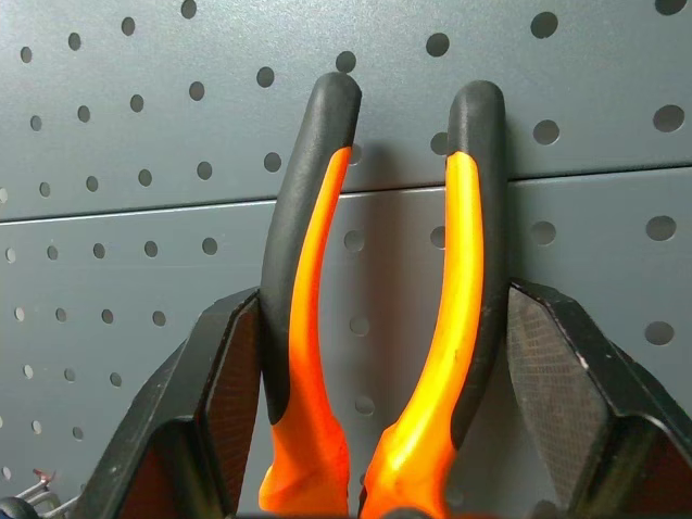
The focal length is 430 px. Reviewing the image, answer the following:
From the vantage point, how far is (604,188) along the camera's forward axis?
0.337ft

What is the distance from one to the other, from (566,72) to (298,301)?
0.084 meters

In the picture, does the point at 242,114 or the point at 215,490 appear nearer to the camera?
the point at 215,490

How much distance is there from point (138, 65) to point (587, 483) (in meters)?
0.166

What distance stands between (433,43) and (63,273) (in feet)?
0.521

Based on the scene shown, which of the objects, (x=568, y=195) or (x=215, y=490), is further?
(x=568, y=195)

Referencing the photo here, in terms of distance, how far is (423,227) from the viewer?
0.118 m

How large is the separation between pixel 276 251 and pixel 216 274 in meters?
0.061

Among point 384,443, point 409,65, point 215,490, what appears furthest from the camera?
point 409,65

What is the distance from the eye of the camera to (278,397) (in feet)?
0.278

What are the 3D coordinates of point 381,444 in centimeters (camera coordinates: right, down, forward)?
(0.7, 3.7, 8.6)

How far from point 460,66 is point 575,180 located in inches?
1.62

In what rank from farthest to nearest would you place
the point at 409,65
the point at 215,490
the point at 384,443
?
the point at 409,65
the point at 384,443
the point at 215,490

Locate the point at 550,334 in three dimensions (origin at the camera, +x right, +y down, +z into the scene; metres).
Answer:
(0.035, 0.013, 0.074)

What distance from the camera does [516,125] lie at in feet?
0.353

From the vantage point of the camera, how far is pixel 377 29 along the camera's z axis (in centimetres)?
11.6

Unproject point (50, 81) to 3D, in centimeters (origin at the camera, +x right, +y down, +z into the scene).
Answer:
(-11.2, -6.7, 15.8)

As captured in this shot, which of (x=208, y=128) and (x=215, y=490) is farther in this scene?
(x=208, y=128)

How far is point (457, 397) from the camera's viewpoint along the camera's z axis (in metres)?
0.084

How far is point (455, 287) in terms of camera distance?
0.287ft

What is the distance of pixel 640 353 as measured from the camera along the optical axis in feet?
0.342

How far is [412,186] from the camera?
11.8 cm

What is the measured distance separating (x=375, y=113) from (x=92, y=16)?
11.1 cm
